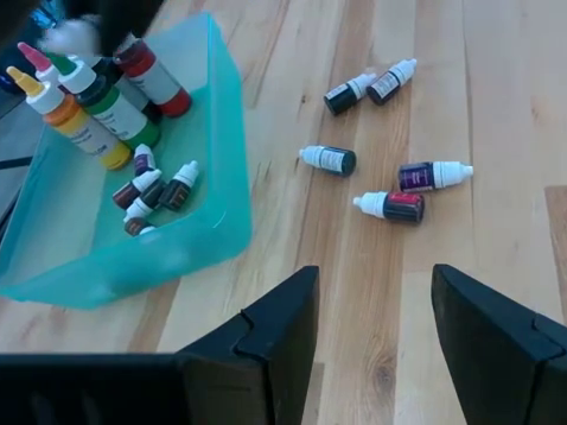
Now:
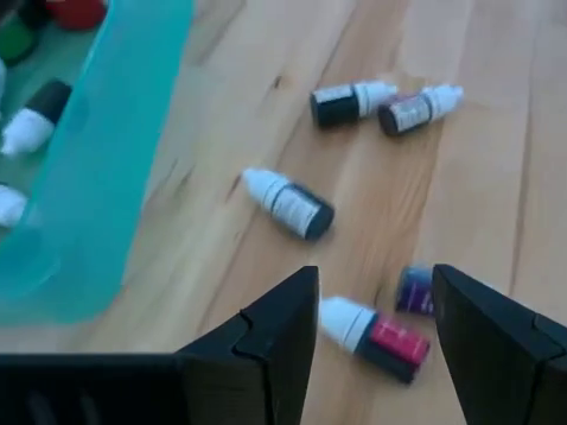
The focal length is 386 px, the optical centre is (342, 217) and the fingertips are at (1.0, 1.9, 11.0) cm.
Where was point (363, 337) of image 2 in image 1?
[384, 205]
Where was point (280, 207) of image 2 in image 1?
[324, 161]
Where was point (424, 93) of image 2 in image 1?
[390, 70]
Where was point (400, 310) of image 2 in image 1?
[403, 187]
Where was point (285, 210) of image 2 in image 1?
[327, 162]
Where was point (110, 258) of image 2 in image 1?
[243, 217]
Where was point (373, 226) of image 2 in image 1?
[380, 156]
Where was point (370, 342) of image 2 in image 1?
[389, 205]
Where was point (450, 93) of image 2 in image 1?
[407, 64]
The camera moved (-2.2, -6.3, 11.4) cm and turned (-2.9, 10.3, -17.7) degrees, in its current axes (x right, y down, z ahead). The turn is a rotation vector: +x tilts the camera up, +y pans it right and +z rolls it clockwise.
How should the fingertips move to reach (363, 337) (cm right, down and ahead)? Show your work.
Same point in image 1: (384, 205)
Lens distortion: small
Without the rotation = (384, 205) rotated by (2.9, -10.3, 17.7) degrees = (320, 188)
Disparity in y = 188 - 337 = -149 px
Pixels from centre = 188 - 217 = -29 px
Depth = (focal length × move down - pixels from centre × move ahead) / disparity = (386 × (-6.3) - (-29) × 11.4) / (-149) = (-2431.8 - (-330.6)) / (-149) = -2101.2 / (-149) = 14.1 cm
Right of the camera = (x - centre x) × depth / focal length = (363 - 342) × 14.1 / 386 = 0.8 cm
Down from the camera = (y - centre y) × depth / focal length = (337 - 217) × 14.1 / 386 = 4.4 cm
Offset = (right, down, depth) - fingertips = (0.8, 4.4, 14.1) - (1.0, 1.9, 11.0) = (-0.2, 2.5, 3.1) cm
Between the fingers? no
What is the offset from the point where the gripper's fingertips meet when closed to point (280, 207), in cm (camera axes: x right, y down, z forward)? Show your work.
Same point in image 1: (324, 161)
Lens distortion: small
Without the rotation = (324, 161) rotated by (2.9, -10.3, 17.7) degrees = (275, 126)
Disparity in y = 126 - 207 = -81 px
Pixels from centre = 126 - 217 = -91 px
Depth = (focal length × move down - pixels from centre × move ahead) / disparity = (386 × (-6.3) - (-91) × 11.4) / (-81) = (-2431.8 - (-1037.4)) / (-81) = -1394.4 / (-81) = 17.2 cm
Right of the camera = (x - centre x) × depth / focal length = (280 - 342) × 17.2 / 386 = -2.8 cm
Down from the camera = (y - centre y) × depth / focal length = (207 - 217) × 17.2 / 386 = -0.4 cm
Offset = (right, down, depth) - fingertips = (-2.8, -0.4, 17.2) - (1.0, 1.9, 11.0) = (-3.8, -2.3, 6.2) cm
Between the fingers? no
